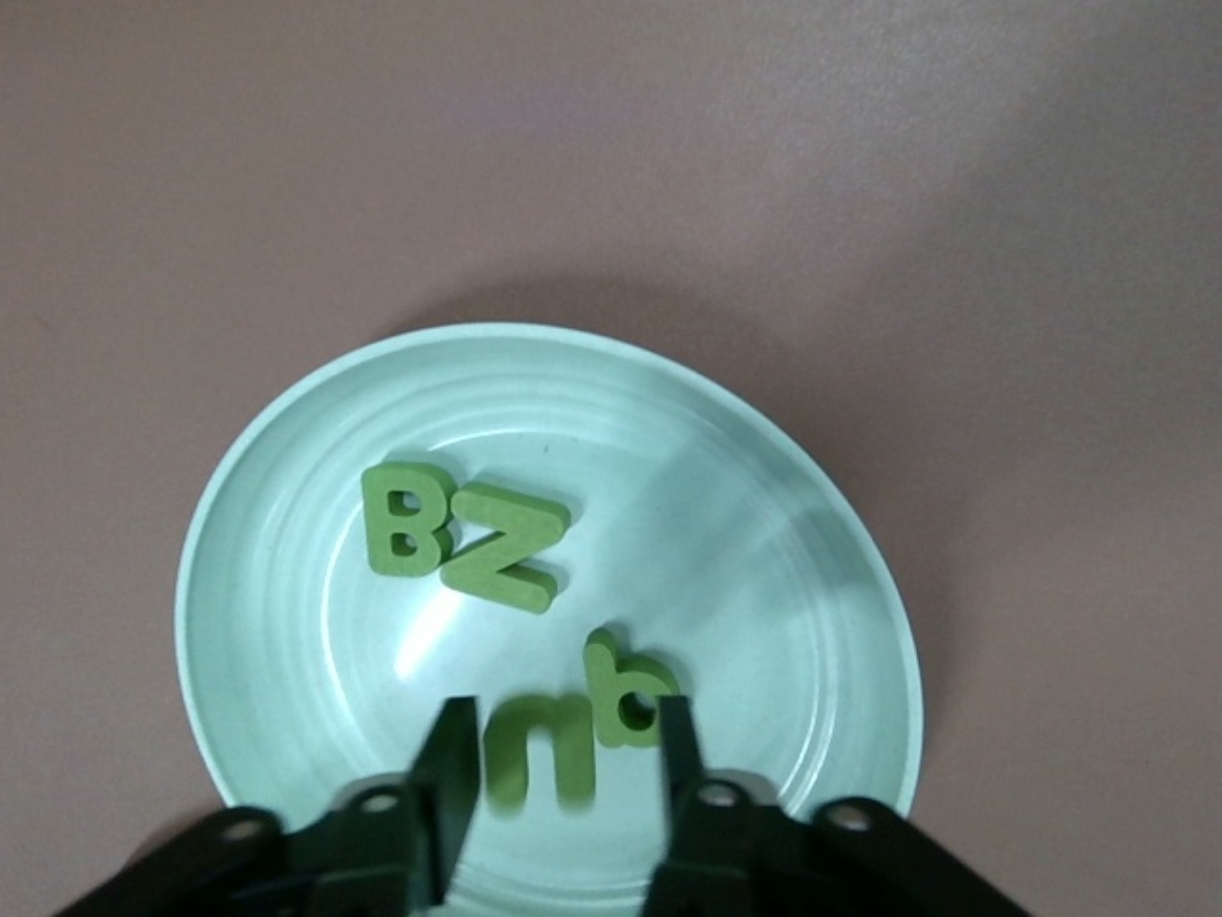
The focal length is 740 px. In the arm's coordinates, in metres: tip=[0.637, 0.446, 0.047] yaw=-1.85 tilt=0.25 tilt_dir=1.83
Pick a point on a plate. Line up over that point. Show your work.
Plate: at (711, 564)
Spot straight below the gripper: (603, 649)
Offset right in the picture ≈ 0.028 m
Offset up in the picture ≈ 0.025 m
Picture right, in the arm's axes = (cos(yaw), sin(yaw)) = (cos(-1.85), sin(-1.85)) = (-0.276, -0.961)
Picture up, in the arm's axes = (-sin(yaw), cos(yaw)) = (0.961, -0.276)
Move = offset right × picture right + offset up × picture up = 0.028 × (-0.276, -0.961) + 0.025 × (0.961, -0.276) = (0.016, -0.034) m
Goal = tip + move = (0.637, 0.446) + (0.016, -0.034) = (0.653, 0.412) m
Distance to move = √(0.016² + (-0.034)²) = 0.038 m
Lined up already (within 0.02 m)? 0.038 ≥ 0.02, so no
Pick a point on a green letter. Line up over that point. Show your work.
Green letter: at (625, 686)
Spot straight below the gripper: (603, 649)
Offset right in the picture ≈ 0.006 m
Offset up in the picture ≈ -0.011 m
Picture right, in the arm's axes = (cos(yaw), sin(yaw)) = (cos(-1.85), sin(-1.85)) = (-0.276, -0.961)
Picture up, in the arm's axes = (-sin(yaw), cos(yaw)) = (0.961, -0.276)
Move = offset right × picture right + offset up × picture up = 0.006 × (-0.276, -0.961) + (-0.011) × (0.961, -0.276) = (-0.012, -0.003) m
Goal = tip + move = (0.637, 0.446) + (-0.012, -0.003) = (0.625, 0.443) m
Distance to move = √((-0.012)² + (-0.003)²) = 0.012 m
Lined up already (within 0.02 m)? 0.012 < 0.02, so yes
